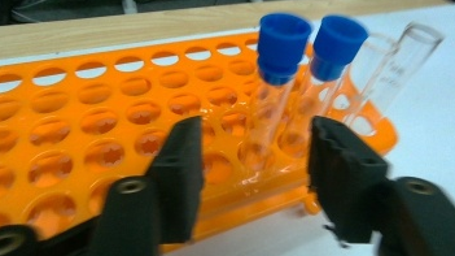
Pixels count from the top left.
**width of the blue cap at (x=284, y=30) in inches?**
0.6

